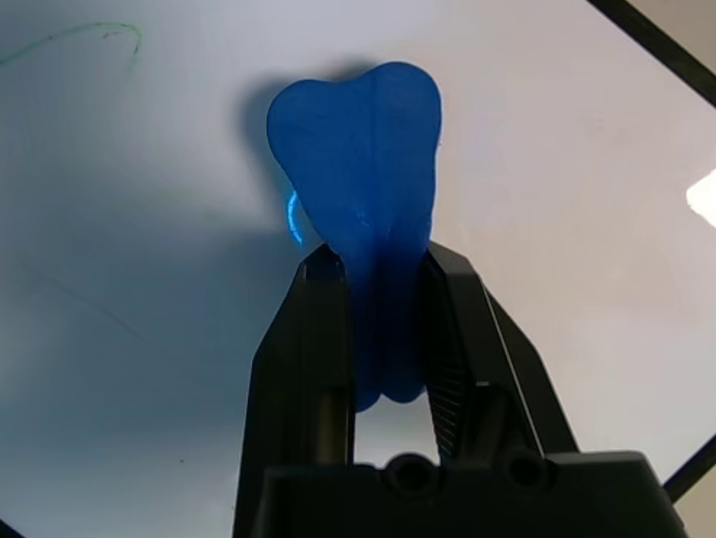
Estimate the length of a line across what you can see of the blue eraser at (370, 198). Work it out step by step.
Physical span ≈ 7.3 cm
Edges: (346, 78), (411, 401)
Apparent span = √((411 − 346)² + (401 − 78)²) = 329 px
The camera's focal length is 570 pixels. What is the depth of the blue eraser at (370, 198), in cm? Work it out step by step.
Depth = focal length × physical span / apparent span = 570 × 7.3 / 329 = 12.6 cm
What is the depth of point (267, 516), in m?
0.06
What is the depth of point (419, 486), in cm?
6.7
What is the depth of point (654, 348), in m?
0.16
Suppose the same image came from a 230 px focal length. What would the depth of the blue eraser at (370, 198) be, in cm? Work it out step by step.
Depth = focal length × physical span / apparent span = 230 × 7.3 / 329 = 5.1 cm
